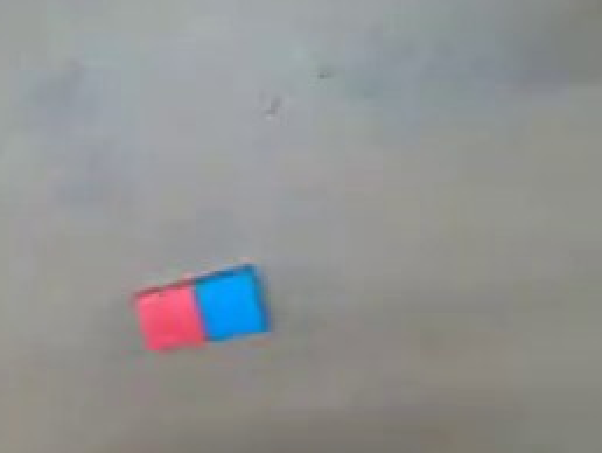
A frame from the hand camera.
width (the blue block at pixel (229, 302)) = 35 millimeters
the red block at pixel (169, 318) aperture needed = 36 millimeters
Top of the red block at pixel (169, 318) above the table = 35 millimeters
